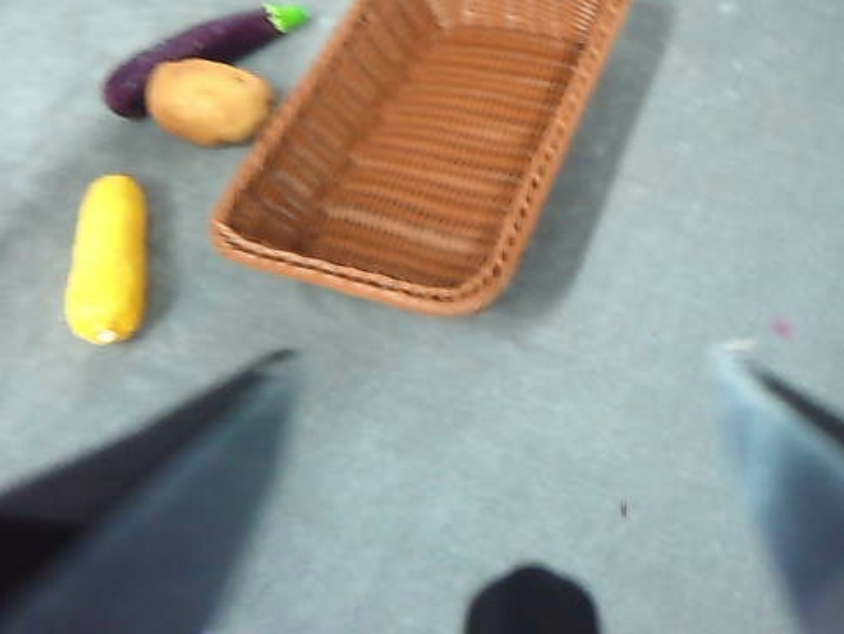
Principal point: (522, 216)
(1) how far away is the lumpy yellow vegetable from the gripper's fingertips in x, y and z? use m and camera axes x right, y down, z forward, measuring from the fingertips.
Solution: (-0.263, -0.001, 0.364)
